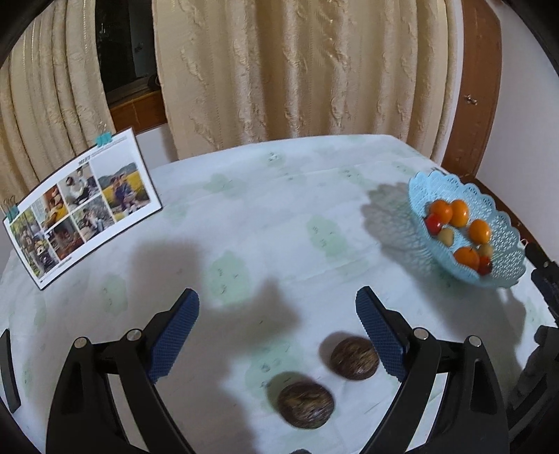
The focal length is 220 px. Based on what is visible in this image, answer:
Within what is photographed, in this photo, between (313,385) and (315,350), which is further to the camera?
(315,350)

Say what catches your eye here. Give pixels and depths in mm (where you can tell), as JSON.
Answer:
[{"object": "white patterned tablecloth", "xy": [280, 210], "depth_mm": 290}, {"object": "light blue lattice basket", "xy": [503, 224]}, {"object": "photo calendar", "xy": [84, 206]}]

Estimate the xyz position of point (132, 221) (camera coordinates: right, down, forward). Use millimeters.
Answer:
(-224, -14, 278)

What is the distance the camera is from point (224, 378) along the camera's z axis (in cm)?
14.4

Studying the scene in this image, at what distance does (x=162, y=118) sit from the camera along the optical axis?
0.524m

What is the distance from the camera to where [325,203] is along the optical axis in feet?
0.975

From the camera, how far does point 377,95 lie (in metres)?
0.609

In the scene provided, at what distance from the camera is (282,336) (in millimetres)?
172

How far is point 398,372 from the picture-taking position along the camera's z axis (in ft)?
0.192

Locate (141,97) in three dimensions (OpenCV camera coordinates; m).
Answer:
(-0.399, -0.391, 0.446)

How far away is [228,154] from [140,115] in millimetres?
391

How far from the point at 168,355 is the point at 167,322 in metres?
0.015

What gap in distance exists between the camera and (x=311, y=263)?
0.226 metres

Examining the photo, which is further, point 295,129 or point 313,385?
point 295,129

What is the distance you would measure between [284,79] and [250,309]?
55.3 centimetres

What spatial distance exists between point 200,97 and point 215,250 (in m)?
0.477

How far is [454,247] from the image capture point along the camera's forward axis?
0.220 m

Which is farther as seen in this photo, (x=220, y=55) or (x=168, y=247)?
(x=220, y=55)
